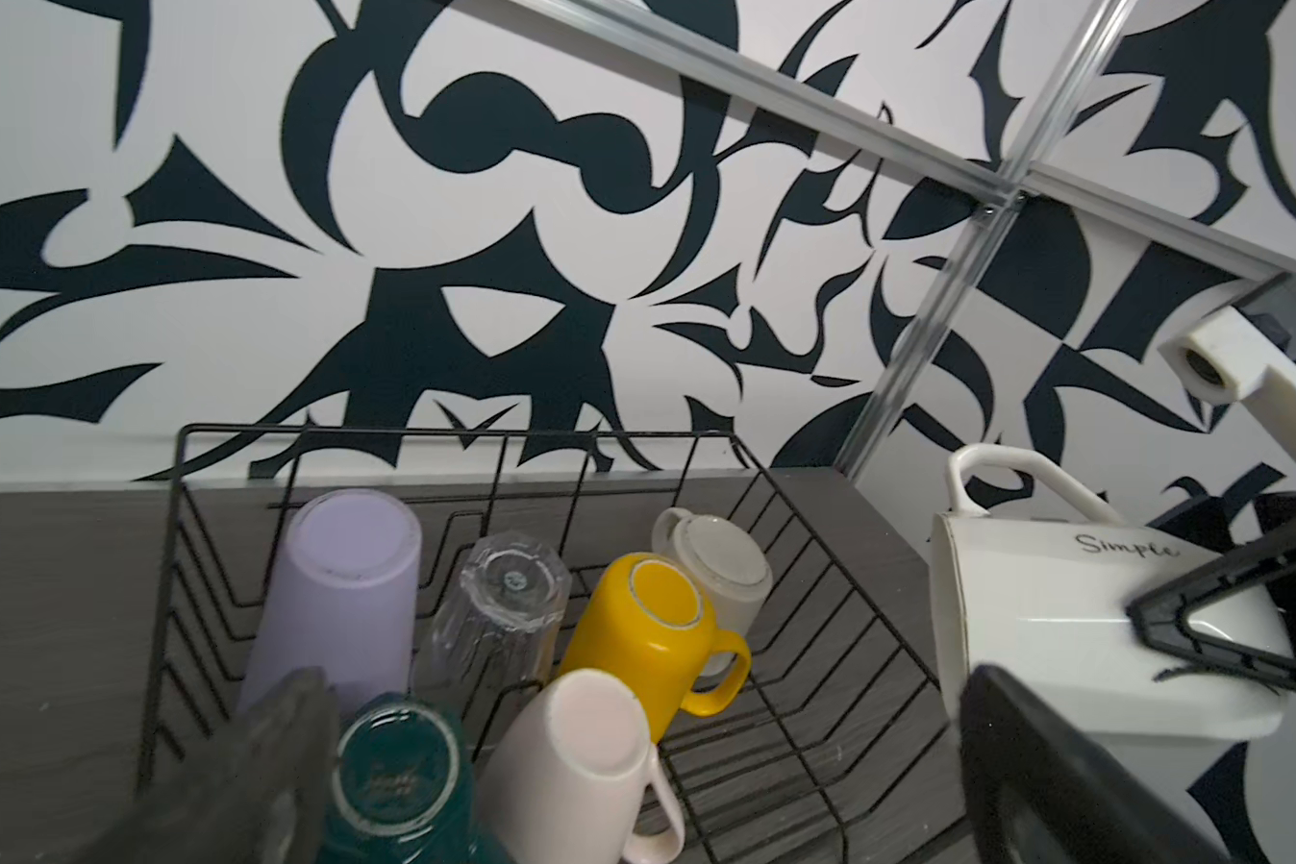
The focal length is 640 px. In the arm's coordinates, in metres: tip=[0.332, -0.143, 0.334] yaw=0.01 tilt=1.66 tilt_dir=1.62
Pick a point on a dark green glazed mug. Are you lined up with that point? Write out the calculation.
Dark green glazed mug: pixel (401, 839)
Where the gripper would land, going straight down: below the picture
Offset right in the picture ≈ -0.024 m
Offset up in the picture ≈ 0.085 m
Picture right, in the arm's axes = (cos(yaw), sin(yaw)) = (cos(0.01), sin(0.01)) = (1.000, 0.010)
Picture up, in the arm's axes = (-sin(yaw), cos(yaw)) = (-0.010, 1.000)
Move = offset right × picture right + offset up × picture up = -0.024 × (1.000, 0.010) + 0.085 × (-0.010, 1.000) = (-0.025, 0.085) m
Goal = tip + move = (0.332, -0.143) + (-0.025, 0.085) = (0.307, -0.058) m
Distance to move = √((-0.025)² + 0.085²) = 0.089 m
Lined up (within 0.02 m)? 0.089 ≥ 0.02, so no
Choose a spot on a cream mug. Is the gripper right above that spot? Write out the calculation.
Cream mug: pixel (574, 763)
Where the gripper would land, going straight down: below the picture
Offset right in the picture ≈ 0.039 m
Offset up in the picture ≈ 0.133 m
Picture right, in the arm's axes = (cos(yaw), sin(yaw)) = (cos(0.01), sin(0.01)) = (1.000, 0.010)
Picture up, in the arm's axes = (-sin(yaw), cos(yaw)) = (-0.010, 1.000)
Move = offset right × picture right + offset up × picture up = 0.039 × (1.000, 0.010) + 0.133 × (-0.010, 1.000) = (0.038, 0.133) m
Goal = tip + move = (0.332, -0.143) + (0.038, 0.133) = (0.370, -0.010) m
Distance to move = √(0.038² + 0.133²) = 0.138 m
Lined up (within 0.02 m)? 0.138 ≥ 0.02, so no
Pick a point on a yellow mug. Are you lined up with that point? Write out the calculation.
Yellow mug: pixel (651, 635)
Where the gripper would land, going straight down: below the picture
Offset right in the picture ≈ 0.079 m
Offset up in the picture ≈ 0.219 m
Picture right, in the arm's axes = (cos(yaw), sin(yaw)) = (cos(0.01), sin(0.01)) = (1.000, 0.010)
Picture up, in the arm's axes = (-sin(yaw), cos(yaw)) = (-0.010, 1.000)
Move = offset right × picture right + offset up × picture up = 0.079 × (1.000, 0.010) + 0.219 × (-0.010, 1.000) = (0.077, 0.220) m
Goal = tip + move = (0.332, -0.143) + (0.077, 0.220) = (0.409, 0.077) m
Distance to move = √(0.077² + 0.220²) = 0.233 m
Lined up (within 0.02 m)? 0.233 ≥ 0.02, so no
